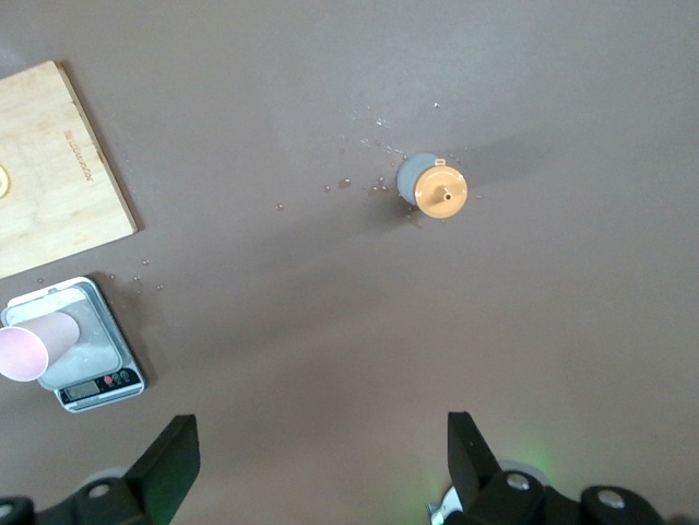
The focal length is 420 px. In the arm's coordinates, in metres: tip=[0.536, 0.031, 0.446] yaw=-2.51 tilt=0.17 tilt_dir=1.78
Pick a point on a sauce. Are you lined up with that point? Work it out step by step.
Sauce: at (436, 185)
Where the gripper would land: (363, 220)
Gap right in the picture ≈ 0.080 m
Gap up in the picture ≈ 0.063 m
Picture right, in the arm's axes = (cos(yaw), sin(yaw)) = (cos(-2.51), sin(-2.51)) = (-0.807, -0.590)
Picture up, in the arm's axes = (-sin(yaw), cos(yaw)) = (0.590, -0.807)
Move = gap right × picture right + gap up × picture up = 0.080 × (-0.807, -0.590) + 0.063 × (0.590, -0.807) = (-0.027, -0.098) m
Goal = tip + move = (0.536, 0.031) + (-0.027, -0.098) = (0.509, -0.067) m
Length of the move = √((-0.027)² + (-0.098)²) = 0.102 m
Lined up (within 0.02 m)? 0.102 ≥ 0.02, so no
